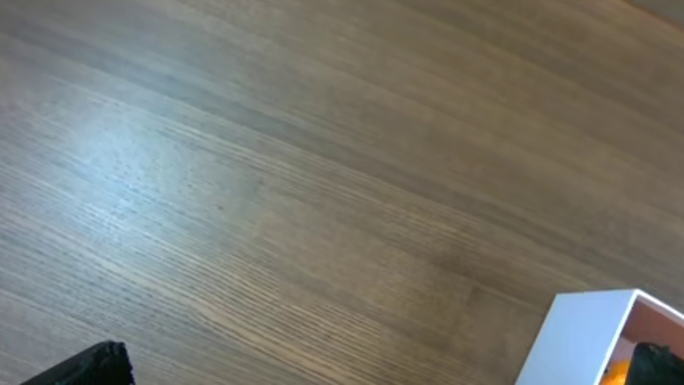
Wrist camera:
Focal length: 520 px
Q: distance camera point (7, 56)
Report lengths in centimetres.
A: 37.1 cm
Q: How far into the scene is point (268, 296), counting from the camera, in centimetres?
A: 34.6 cm
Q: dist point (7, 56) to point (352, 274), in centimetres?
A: 28.2 cm
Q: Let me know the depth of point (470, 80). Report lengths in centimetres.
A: 39.7 cm
